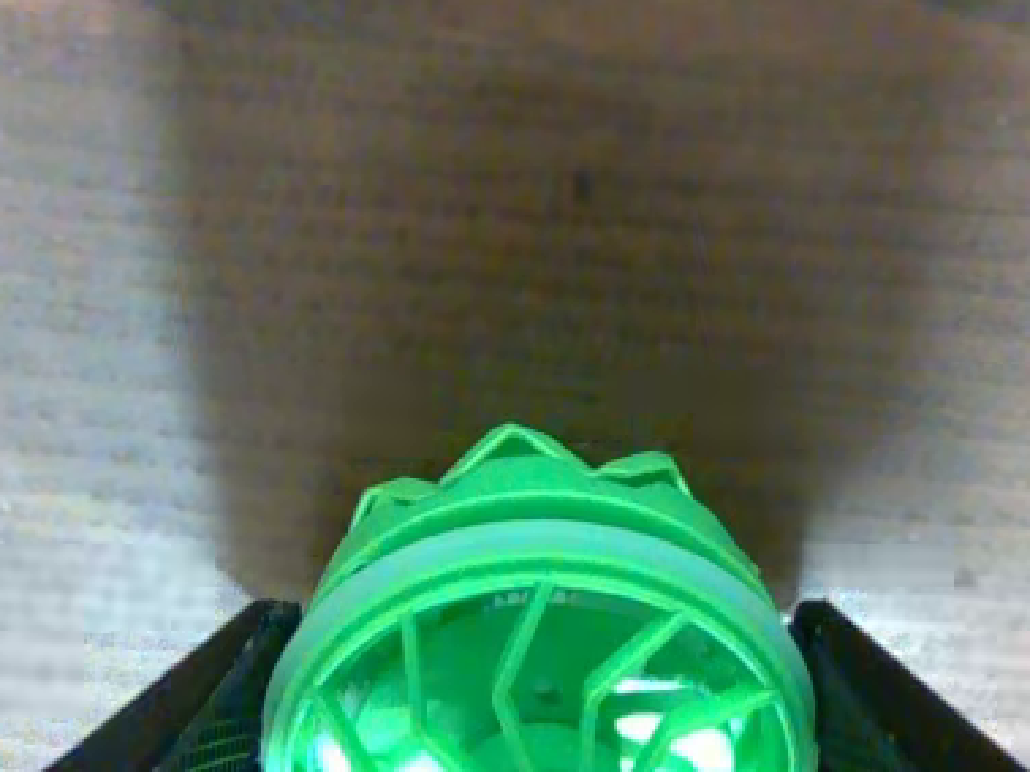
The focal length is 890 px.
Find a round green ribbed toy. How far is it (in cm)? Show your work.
Location: (539, 675)
Edge pixels: (303, 626), (781, 626)
Size in the image = 781 − 303 = 478 px
Real size ≈ 4.1 cm
Distance from the camera = focal length × real size ÷ size in the image = 890 × 4.1 ÷ 478 = 7.6 cm
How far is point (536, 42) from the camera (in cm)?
8.1
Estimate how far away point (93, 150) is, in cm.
8.5
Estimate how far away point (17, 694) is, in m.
0.107
